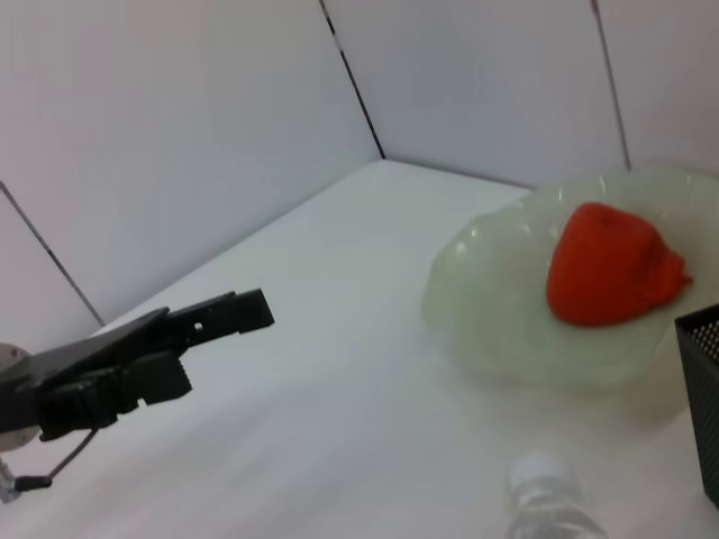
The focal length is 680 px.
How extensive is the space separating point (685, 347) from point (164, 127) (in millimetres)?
613

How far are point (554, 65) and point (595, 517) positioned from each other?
0.345 metres

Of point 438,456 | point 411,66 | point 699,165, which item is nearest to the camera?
point 438,456

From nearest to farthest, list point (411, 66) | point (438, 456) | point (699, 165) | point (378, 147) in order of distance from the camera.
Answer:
point (438, 456) → point (699, 165) → point (411, 66) → point (378, 147)

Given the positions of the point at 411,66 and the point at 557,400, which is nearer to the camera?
the point at 557,400

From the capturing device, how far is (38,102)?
26.67 inches

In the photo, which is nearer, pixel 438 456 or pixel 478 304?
pixel 438 456

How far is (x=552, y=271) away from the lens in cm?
46.3

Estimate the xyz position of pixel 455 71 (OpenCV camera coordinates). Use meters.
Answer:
(0.084, -0.191, 0.652)

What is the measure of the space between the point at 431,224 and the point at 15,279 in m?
0.438

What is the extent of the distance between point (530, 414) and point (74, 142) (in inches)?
21.24

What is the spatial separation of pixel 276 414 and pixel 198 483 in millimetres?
72

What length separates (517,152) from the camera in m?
0.644

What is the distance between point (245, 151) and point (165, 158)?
0.304 feet

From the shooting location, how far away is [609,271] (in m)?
0.434

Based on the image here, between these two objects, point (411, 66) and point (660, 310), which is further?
point (411, 66)

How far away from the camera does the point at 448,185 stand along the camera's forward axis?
0.733 meters

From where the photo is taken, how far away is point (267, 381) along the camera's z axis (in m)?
0.552

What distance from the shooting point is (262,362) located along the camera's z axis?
57.9 cm

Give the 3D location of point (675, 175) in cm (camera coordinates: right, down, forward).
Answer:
(21.8, -6.8, 48.6)

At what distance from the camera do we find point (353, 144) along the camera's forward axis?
86.9cm

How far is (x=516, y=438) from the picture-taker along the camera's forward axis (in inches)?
16.01

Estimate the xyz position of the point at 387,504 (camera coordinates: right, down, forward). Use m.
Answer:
(0.012, 0.137, 0.400)
